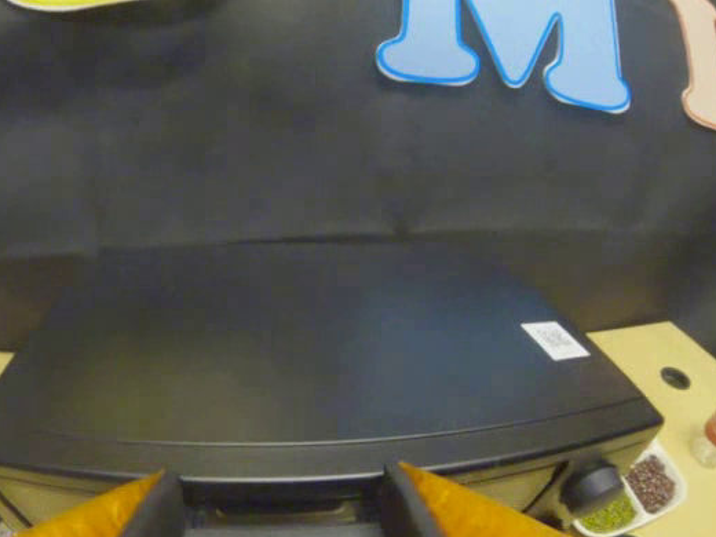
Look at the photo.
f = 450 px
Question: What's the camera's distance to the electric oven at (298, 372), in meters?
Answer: 0.20 m.

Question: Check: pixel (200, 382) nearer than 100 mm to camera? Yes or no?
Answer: No.

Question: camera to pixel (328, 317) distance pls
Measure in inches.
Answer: 10 in.

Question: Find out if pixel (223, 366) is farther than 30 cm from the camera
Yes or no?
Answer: No.

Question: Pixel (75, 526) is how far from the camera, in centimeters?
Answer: 8 cm.

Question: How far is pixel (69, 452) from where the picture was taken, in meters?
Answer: 0.13 m.

